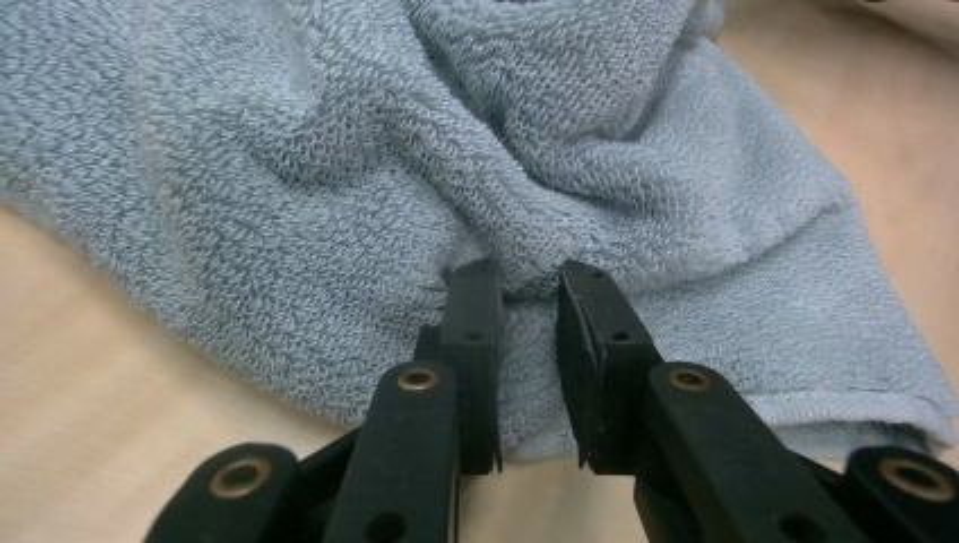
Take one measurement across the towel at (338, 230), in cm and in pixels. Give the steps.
Physical span ≈ 21.8 cm
Endpoints: (53, 230), (865, 230)
Span in the image = 865 - 53 = 812 px
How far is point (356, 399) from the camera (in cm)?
9.4
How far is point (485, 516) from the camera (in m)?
0.096
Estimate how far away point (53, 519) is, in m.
0.094
